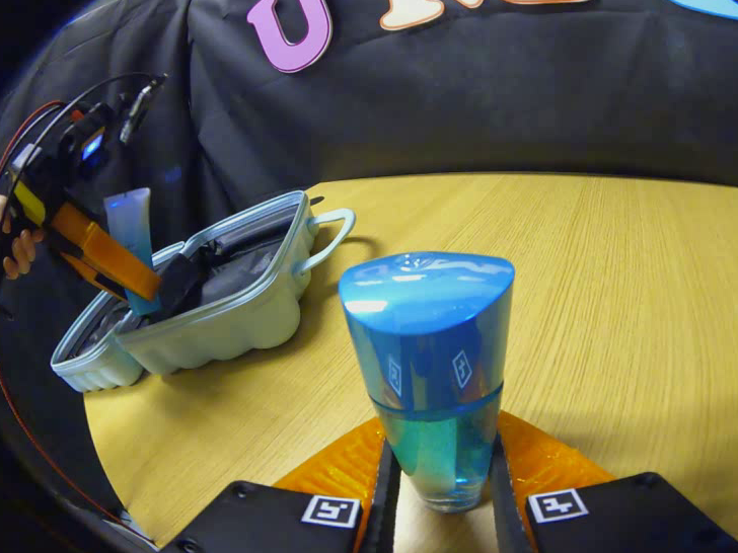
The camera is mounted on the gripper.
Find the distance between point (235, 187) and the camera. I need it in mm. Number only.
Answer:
952
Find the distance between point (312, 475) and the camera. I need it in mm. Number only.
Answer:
88
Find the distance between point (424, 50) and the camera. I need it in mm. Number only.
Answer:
407
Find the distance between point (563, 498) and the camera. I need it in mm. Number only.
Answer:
52
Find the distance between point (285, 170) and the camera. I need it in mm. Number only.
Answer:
817
